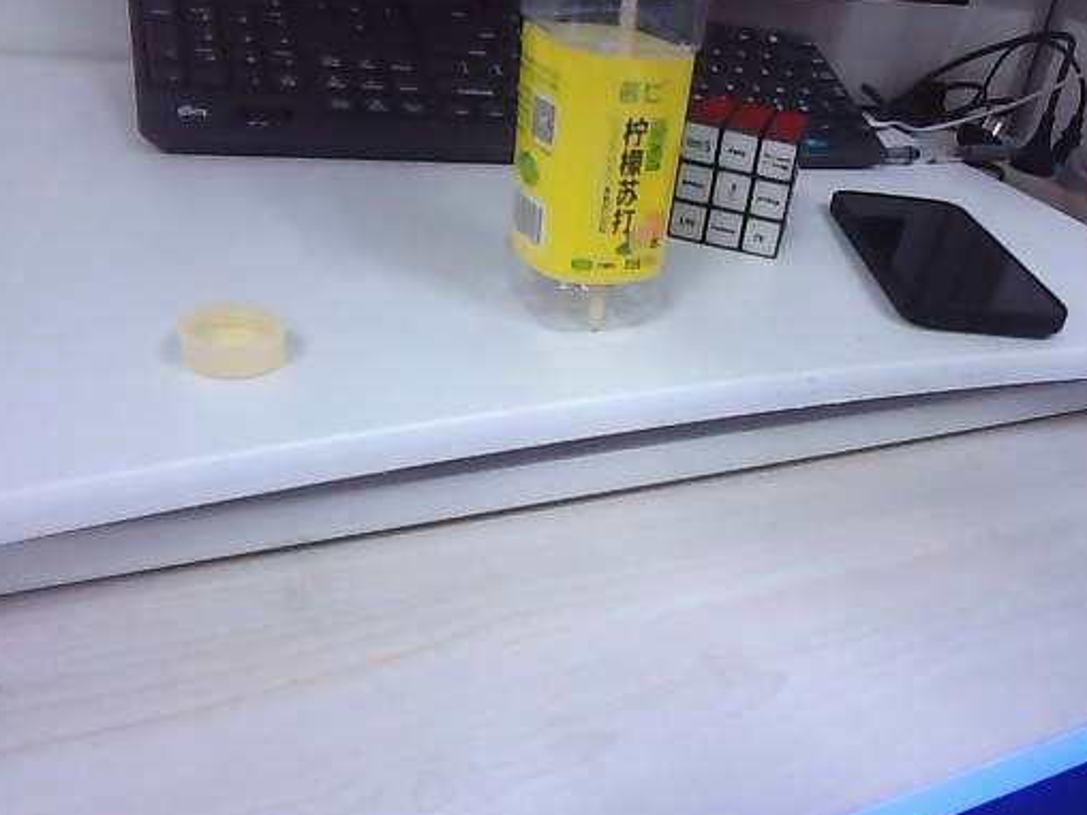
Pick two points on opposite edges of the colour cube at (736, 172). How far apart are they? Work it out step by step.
Physical size ≈ 6.9 cm
Edges: (721, 247), (752, 103)
Apparent size = √((752 - 721)² + (247 - 103)²) = 147 px
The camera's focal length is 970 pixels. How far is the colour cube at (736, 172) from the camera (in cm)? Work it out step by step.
Distance = focal length × physical size / apparent size = 970 × 6.9 / 147 = 45.5 cm
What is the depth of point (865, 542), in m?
0.404
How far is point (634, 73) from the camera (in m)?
0.342
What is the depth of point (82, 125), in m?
0.493
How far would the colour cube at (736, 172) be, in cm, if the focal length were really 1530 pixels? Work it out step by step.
Distance = focal length × physical size / apparent size = 1530 × 6.9 / 147 = 71.8 cm
